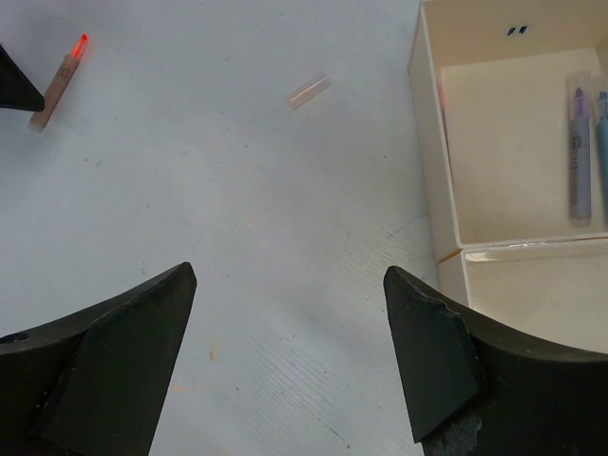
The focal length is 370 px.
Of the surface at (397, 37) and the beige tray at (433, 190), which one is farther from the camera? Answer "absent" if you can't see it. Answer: surface at (397, 37)
